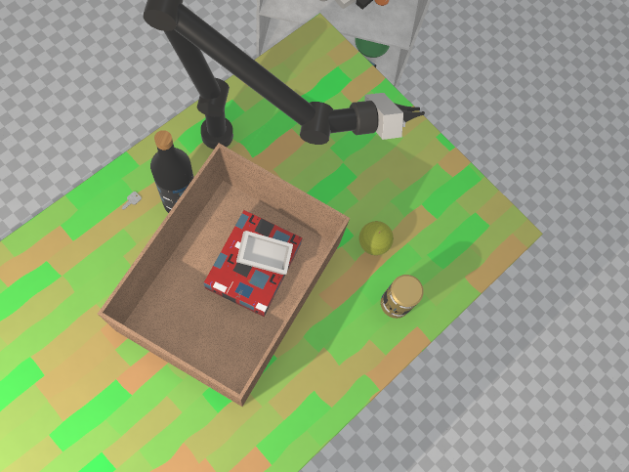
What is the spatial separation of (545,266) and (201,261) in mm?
1446

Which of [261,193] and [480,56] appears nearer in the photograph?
[261,193]

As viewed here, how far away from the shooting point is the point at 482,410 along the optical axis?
2201mm

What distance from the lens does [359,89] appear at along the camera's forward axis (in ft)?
5.209

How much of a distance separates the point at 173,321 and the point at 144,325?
59mm

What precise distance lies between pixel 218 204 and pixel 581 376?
1495 mm

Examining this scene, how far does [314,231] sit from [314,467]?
3.240 ft

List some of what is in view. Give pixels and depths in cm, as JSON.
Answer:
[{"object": "bottle", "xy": [170, 170], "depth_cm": 124.7}, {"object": "box", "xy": [246, 278], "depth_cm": 136.5}, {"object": "can", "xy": [401, 296], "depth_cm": 130.8}, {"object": "tray", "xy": [265, 252], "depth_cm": 136.2}]

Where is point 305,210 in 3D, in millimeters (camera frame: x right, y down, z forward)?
(-19, -52, 1373)

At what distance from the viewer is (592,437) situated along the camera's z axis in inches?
86.80

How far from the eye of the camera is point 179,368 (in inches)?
52.76

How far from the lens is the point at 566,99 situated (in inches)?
103.05

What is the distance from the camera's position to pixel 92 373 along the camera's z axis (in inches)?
52.31

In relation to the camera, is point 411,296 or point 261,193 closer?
point 411,296

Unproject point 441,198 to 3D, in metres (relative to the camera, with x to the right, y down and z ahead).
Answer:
(0.291, -0.085, 1.516)

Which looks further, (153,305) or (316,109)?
(153,305)

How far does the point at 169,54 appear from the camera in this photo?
252.2 centimetres

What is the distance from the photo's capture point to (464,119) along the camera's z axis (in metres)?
2.547
